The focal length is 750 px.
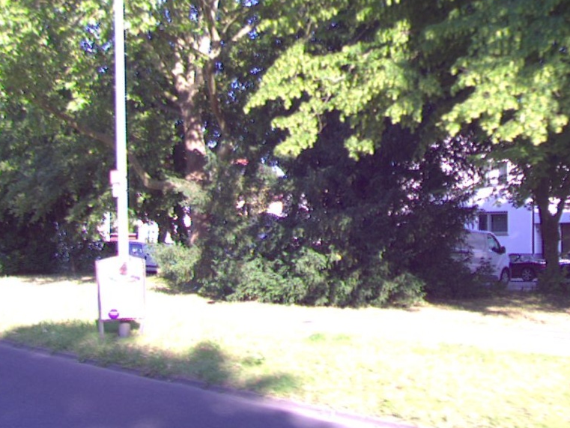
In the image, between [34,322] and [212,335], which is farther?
[34,322]

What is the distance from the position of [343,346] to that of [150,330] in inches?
144

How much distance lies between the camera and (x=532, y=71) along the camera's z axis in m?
10.6

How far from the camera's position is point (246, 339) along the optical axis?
10.6 metres

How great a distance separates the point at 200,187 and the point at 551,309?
35.7ft

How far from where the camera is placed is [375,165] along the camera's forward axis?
18649mm

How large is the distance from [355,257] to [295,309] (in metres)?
1.95

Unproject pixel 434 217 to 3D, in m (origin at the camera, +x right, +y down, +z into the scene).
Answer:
(3.56, 0.08, 17.45)

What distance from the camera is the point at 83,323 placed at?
1346 cm

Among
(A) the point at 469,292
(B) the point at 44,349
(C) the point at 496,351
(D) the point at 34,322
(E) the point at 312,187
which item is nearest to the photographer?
(C) the point at 496,351

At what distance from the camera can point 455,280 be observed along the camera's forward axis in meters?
18.1

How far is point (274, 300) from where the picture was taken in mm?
18374

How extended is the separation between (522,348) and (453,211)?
8.61 m

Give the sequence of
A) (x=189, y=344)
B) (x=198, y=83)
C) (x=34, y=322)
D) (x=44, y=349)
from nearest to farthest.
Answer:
1. (x=189, y=344)
2. (x=44, y=349)
3. (x=34, y=322)
4. (x=198, y=83)

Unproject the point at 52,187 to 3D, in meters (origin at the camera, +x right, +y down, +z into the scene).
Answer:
(-8.32, -0.93, 28.32)

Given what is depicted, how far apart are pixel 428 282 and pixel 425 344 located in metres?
8.38

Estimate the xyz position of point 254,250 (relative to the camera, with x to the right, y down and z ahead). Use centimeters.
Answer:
(-78, 98, 2052)

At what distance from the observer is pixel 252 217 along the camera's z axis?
2036 centimetres

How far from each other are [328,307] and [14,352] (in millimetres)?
7673

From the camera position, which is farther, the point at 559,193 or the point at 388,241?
the point at 559,193

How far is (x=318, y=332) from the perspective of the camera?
11460mm

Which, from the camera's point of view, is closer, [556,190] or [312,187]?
[312,187]

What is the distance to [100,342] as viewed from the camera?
36.7 ft
